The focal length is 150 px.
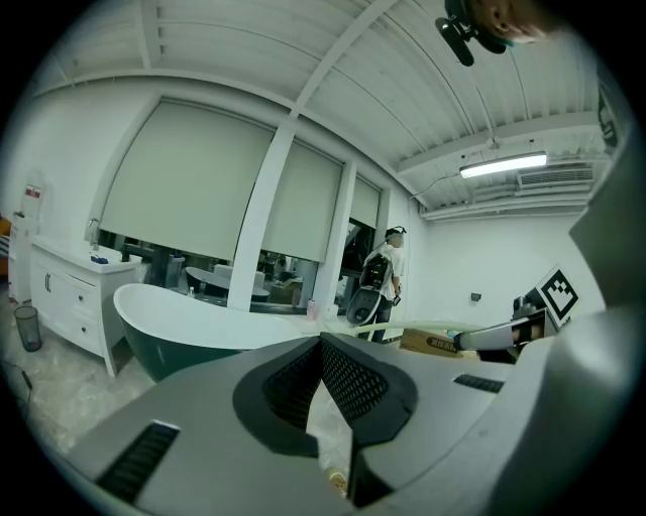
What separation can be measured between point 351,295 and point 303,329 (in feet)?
3.302

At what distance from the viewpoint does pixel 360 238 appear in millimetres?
2241

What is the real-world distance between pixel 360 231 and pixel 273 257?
4.365ft

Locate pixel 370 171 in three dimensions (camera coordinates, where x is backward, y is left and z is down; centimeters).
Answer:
(-189.4, -67.4, -121.5)

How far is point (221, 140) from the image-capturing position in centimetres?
110.7

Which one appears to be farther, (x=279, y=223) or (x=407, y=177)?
(x=407, y=177)

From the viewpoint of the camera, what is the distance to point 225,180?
1.180m

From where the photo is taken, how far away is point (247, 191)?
129.0 cm

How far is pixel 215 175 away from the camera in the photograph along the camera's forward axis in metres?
1.127

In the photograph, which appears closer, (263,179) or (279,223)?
(263,179)

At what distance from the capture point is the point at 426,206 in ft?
8.141

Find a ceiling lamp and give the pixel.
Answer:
(503, 164)

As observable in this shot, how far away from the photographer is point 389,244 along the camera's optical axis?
1.634m

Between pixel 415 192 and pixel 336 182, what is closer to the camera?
pixel 336 182

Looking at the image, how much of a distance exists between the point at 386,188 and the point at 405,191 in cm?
47.3

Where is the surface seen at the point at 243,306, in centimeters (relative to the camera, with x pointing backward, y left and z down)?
(-120.9, 68.3, 41.9)

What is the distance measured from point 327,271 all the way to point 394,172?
1.711 metres

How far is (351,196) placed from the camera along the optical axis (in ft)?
5.643
